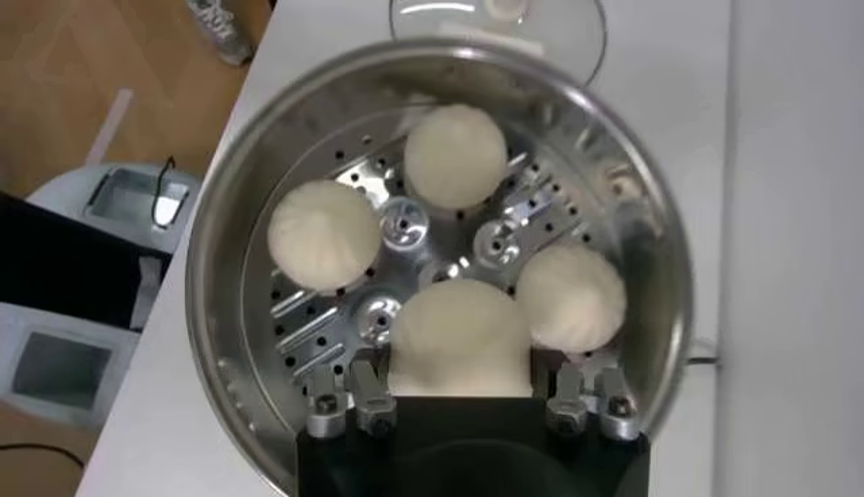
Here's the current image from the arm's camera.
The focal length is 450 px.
Input: I'm about to grab the smooth cream-white baozi bun at (326, 228). How wide is it (centimeters)? Leave out the unit.
Output: 7.2
